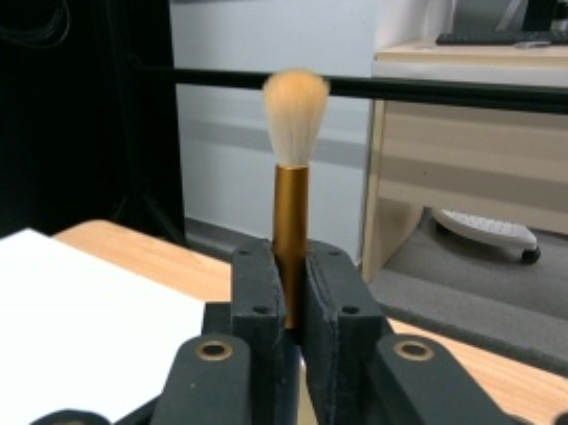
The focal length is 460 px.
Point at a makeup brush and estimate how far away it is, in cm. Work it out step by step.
Pixel: (294, 88)
Edge pixels: (296, 70), (296, 327)
Size in the image = 327 - 70 = 257 px
Physical size: about 5.5 cm
Depth = focal length * physical size / size in the image = 460 * 5.5 / 257 = 9.8 cm
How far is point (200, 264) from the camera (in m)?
0.52
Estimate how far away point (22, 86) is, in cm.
132.4
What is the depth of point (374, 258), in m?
1.55
